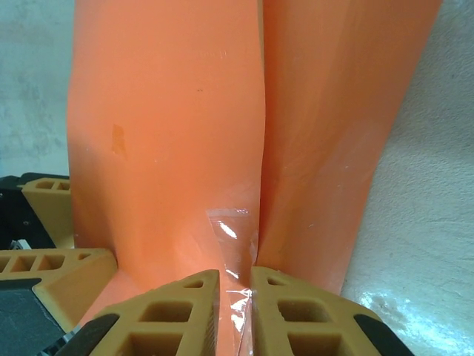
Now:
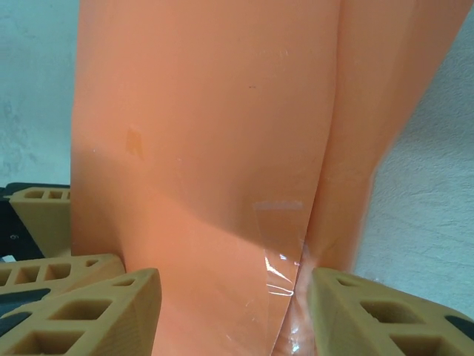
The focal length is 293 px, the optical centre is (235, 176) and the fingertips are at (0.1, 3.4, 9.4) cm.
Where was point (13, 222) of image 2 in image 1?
[25, 209]
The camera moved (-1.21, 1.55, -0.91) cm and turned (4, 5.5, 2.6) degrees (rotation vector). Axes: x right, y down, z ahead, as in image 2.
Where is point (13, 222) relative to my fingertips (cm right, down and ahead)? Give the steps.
In image 1: (25, 209)
Lens distortion: small
Corrected for the turn = (25, 209) rotated by (-4, -5.5, -2.6) degrees = (-21, 245)
Shift in x = -21 - 13 = -34 px
Pixels from centre = -21 - 235 = -256 px
Depth = (focal length × move right - pixels from centre × move ahead) / shift = (293 × (-1.21) - (-256) × (-0.91)) / (-34) = (-354.53 - 232.96) / (-34) = -587.49 / (-34) = 17.3 cm
Right of the camera ≈ -13.3 cm
Down from the camera ≈ 2.7 cm
Offset = (right, down, depth) - fingertips = (-13.3, 2.7, 17.3) - (0.1, 3.4, 9.4) = (-13.4, -0.7, 7.9) cm
Between the fingers? no
